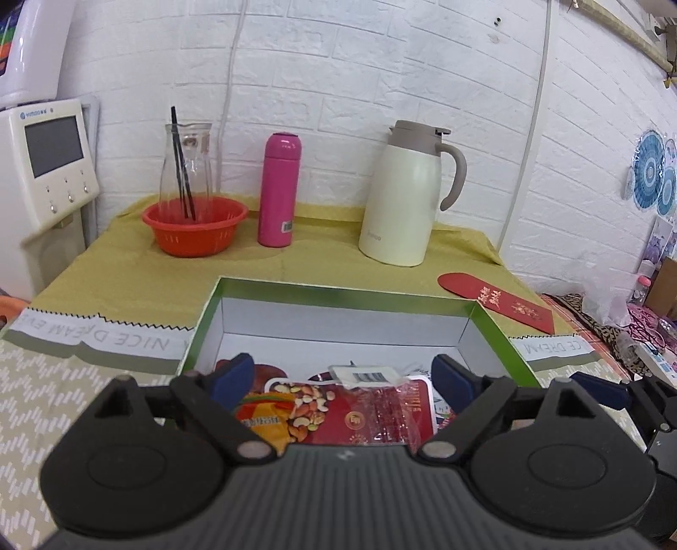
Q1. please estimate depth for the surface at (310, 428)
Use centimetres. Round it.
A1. around 20 cm

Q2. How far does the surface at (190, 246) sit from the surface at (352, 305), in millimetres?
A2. around 284 mm

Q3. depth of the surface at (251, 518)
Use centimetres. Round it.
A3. around 4 cm

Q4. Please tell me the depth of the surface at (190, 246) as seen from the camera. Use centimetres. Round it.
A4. around 44 cm

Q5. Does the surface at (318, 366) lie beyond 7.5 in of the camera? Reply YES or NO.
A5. YES

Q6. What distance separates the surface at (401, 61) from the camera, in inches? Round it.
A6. around 20 in

